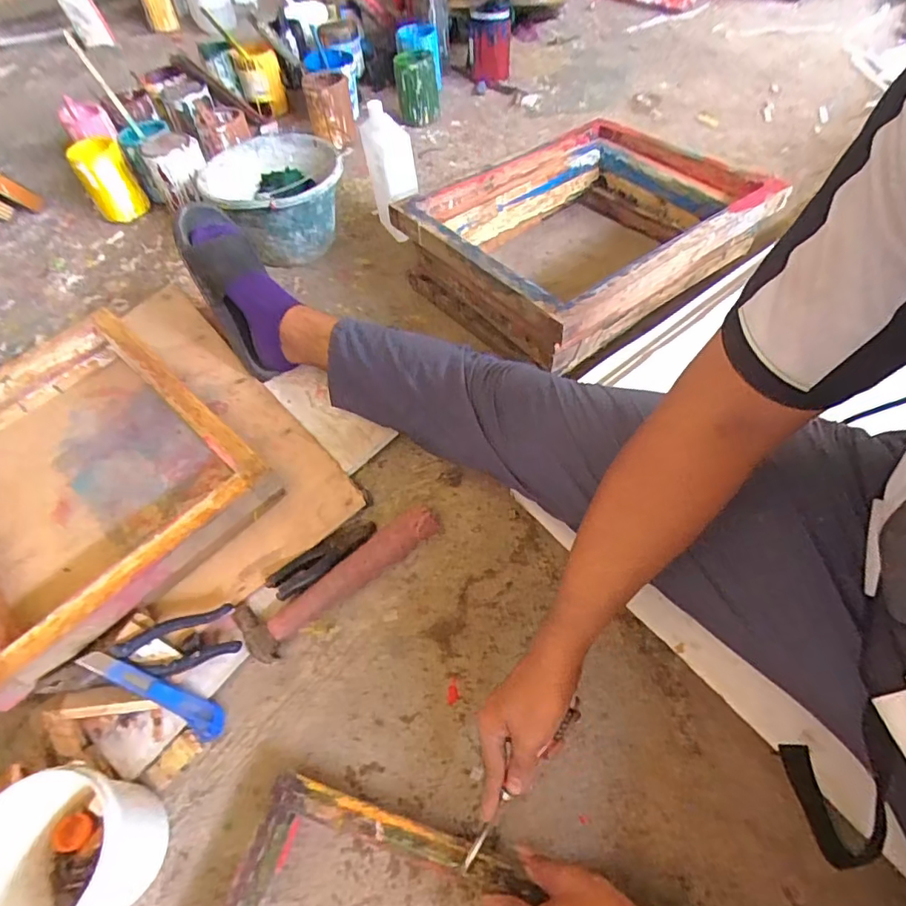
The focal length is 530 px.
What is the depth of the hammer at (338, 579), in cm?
65.9
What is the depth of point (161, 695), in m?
0.57
